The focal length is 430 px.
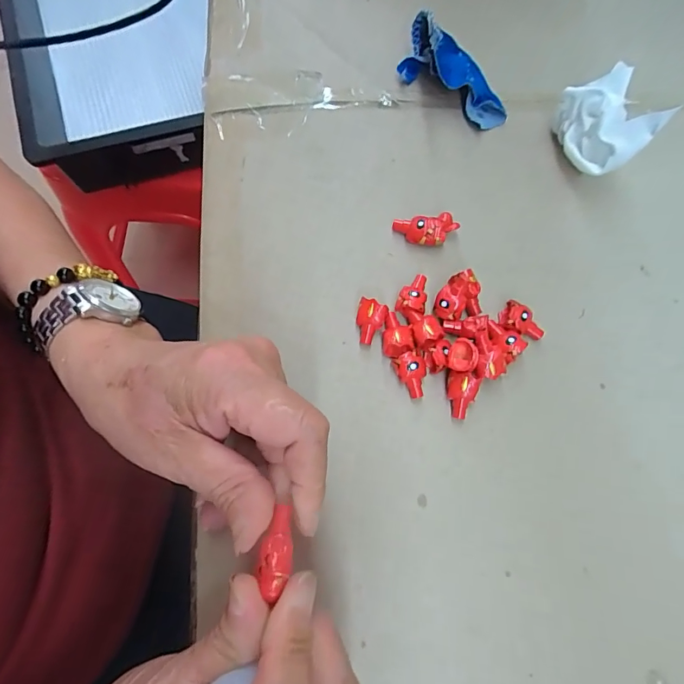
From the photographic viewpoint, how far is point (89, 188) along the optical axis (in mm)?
545

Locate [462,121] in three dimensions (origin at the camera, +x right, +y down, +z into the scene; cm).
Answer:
(8.2, -15.1, 29.6)

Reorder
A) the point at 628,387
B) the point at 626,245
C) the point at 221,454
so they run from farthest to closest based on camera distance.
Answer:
1. the point at 626,245
2. the point at 628,387
3. the point at 221,454

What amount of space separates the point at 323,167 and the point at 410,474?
0.652ft

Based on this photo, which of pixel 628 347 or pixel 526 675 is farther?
pixel 628 347

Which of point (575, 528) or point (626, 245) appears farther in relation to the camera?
point (626, 245)

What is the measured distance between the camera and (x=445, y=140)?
291 mm

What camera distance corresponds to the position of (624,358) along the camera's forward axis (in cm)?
25.4

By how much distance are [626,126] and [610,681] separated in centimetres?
29.2

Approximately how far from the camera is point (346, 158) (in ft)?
0.935

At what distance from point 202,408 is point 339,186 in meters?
0.176

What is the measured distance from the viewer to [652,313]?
10.39 inches

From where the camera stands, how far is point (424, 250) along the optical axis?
0.265 meters

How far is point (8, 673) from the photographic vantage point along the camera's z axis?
7.63 inches

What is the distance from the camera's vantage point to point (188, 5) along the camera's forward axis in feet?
1.930

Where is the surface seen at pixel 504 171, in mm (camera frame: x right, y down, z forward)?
(106, -111, 281)

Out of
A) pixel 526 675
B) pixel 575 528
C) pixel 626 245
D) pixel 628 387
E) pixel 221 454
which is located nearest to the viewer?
pixel 221 454

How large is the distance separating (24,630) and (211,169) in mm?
269

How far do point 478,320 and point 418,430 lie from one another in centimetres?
6.9

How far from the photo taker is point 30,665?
0.660 feet

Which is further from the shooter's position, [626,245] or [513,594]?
[626,245]

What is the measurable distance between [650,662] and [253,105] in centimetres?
38.7

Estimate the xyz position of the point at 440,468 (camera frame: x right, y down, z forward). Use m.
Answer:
(0.052, 0.067, 0.230)
